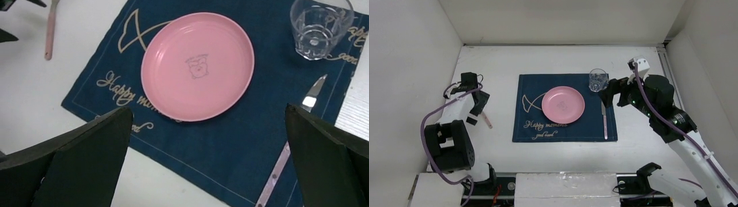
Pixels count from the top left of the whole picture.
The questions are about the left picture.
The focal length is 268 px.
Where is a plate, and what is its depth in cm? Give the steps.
Pixel: (198, 65)
Edges: (156, 108), (239, 25)
Size in the image = sqrt((239 - 156)**2 + (108 - 25)**2) = 117 px
True size ~ 19.8 cm
Depth = focal length * true size / size in the image = 268 * 19.8 / 117 = 45.4 cm
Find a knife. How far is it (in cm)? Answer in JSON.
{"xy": [273, 178], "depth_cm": 38.6}
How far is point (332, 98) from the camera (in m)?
0.406
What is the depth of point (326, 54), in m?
0.417
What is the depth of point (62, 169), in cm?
8.3
